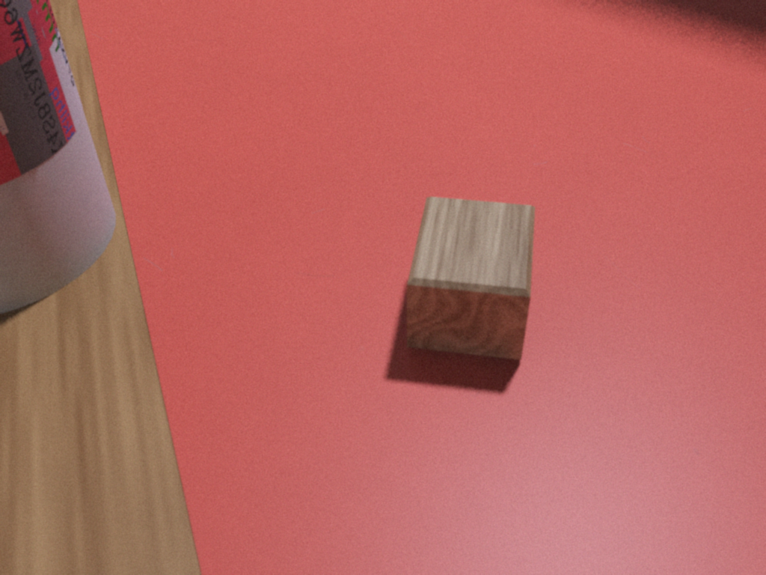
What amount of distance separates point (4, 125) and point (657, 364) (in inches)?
7.11

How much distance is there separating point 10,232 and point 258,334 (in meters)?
0.073

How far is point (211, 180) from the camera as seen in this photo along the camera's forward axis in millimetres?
275

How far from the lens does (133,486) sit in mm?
184

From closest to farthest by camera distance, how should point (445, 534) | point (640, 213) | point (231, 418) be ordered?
1. point (445, 534)
2. point (231, 418)
3. point (640, 213)

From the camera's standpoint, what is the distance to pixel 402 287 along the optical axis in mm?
232

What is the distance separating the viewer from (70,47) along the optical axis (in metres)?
0.357

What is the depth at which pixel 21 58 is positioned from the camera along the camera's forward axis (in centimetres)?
19.7

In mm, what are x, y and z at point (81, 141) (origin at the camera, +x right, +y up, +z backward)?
(-88, 43, -229)

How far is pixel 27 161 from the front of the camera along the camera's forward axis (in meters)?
0.209

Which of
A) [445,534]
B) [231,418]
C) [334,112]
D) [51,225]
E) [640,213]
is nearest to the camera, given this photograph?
[445,534]

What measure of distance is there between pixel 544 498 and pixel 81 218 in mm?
154

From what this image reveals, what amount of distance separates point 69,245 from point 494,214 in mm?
125

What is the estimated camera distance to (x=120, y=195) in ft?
0.884

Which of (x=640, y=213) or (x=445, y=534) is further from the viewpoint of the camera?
(x=640, y=213)

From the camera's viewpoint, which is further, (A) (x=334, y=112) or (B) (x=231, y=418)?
(A) (x=334, y=112)

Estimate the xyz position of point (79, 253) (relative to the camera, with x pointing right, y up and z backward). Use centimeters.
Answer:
(-9.2, 1.0, -23.6)

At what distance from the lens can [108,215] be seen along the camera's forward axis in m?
0.251

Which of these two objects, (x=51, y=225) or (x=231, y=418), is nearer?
(x=231, y=418)

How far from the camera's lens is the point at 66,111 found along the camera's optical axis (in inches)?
8.64

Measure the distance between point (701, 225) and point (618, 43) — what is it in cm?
13.1

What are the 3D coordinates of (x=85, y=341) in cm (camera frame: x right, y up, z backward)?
(-8.3, -1.5, -21.9)

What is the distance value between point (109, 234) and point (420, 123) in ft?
0.402
